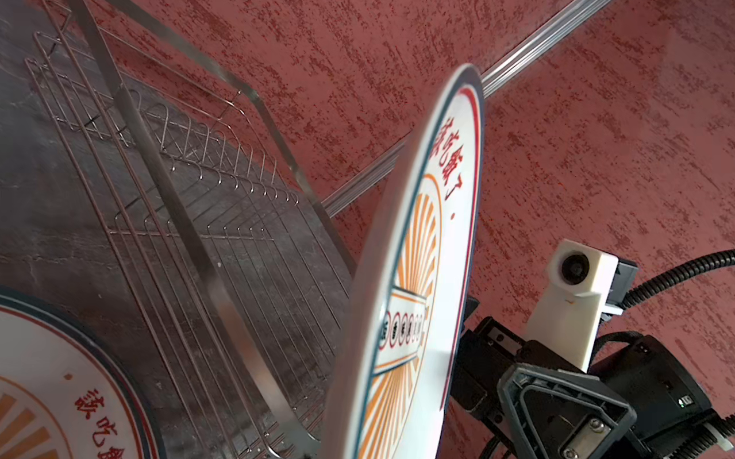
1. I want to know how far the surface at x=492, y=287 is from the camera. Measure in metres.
It's 0.832 m away.
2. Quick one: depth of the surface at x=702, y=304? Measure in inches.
Its depth is about 27.6 in.
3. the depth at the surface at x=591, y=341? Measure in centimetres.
About 27.8 cm from the camera.
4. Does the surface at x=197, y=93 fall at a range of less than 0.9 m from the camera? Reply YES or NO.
YES.
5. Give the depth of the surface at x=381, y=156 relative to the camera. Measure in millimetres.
I'd estimate 986 mm.
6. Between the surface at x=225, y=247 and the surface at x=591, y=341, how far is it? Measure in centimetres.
approx 39.2 cm
